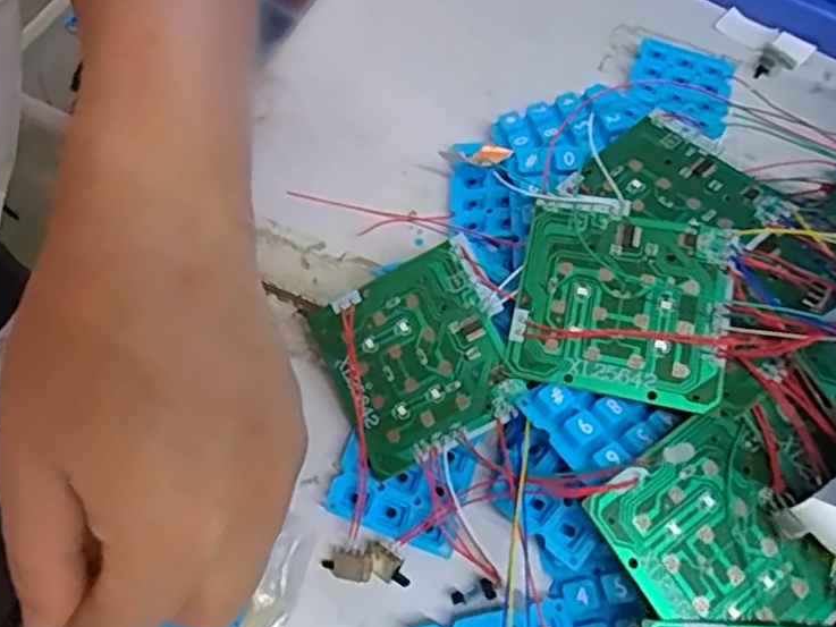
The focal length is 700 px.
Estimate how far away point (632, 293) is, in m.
0.254
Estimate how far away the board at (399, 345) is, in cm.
27.7
